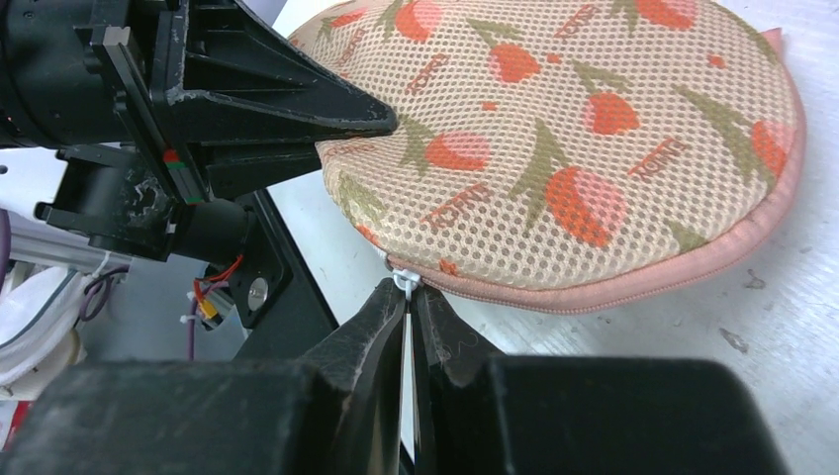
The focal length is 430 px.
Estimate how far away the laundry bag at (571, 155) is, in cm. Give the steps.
Real size ~ 16.9 cm
Edges: (320, 155), (802, 155)
Size in pixels = 802 - 320 = 482 px
Distance = focal length * real size / size in pixels = 430 * 16.9 / 482 = 15.1 cm
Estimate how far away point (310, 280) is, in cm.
35.2
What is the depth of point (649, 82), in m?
0.165
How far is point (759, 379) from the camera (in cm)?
15.5
